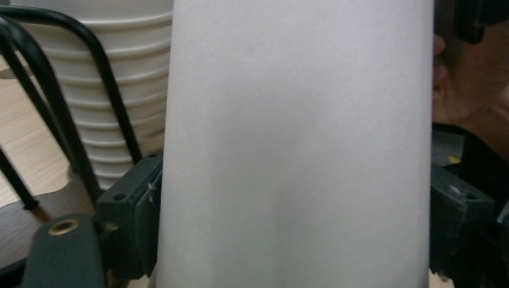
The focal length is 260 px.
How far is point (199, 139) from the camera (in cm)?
6.2
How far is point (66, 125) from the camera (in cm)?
11.1
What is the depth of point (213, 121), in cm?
6.1
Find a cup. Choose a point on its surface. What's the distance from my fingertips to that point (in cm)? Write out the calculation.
Where the fingertips would meet: pixel (278, 159), depth ≈ 11.2 cm
Cup: pixel (294, 144), depth ≈ 5.8 cm
Ahead = object depth - fingertip depth = 5.8 - 11.2 = -5.4 cm
Right of the fingertips ≈ -0.2 cm
Down from the fingertips ≈ -0.6 cm
Distance = sqrt(ahead^2 + right^2 + down^2) = sqrt((-5.4)^2 + (-0.2)^2 + (-0.6)^2) = 5.4 cm
